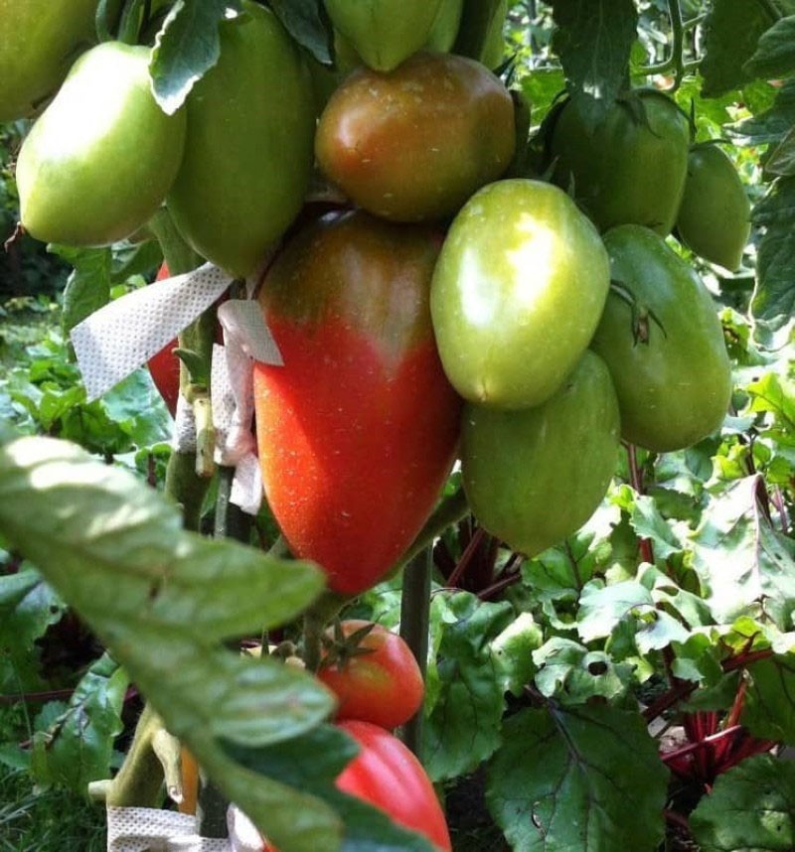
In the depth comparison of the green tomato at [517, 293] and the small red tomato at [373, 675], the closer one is the green tomato.
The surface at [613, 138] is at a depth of 0.593 m.
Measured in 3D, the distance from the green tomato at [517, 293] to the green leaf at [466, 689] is 0.578 m.
